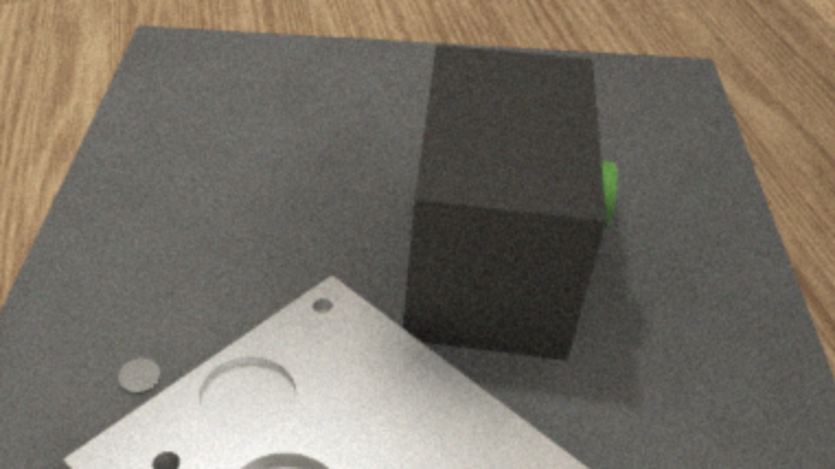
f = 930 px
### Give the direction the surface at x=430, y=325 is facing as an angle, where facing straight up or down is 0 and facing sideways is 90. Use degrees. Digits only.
90

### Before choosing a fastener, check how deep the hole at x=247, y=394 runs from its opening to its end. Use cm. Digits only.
0.5

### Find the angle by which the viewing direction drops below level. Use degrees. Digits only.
43

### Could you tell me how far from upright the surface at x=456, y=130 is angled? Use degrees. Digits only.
90

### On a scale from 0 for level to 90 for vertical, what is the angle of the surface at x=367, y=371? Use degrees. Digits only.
0

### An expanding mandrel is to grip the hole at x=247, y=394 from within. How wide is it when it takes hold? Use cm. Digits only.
4.0

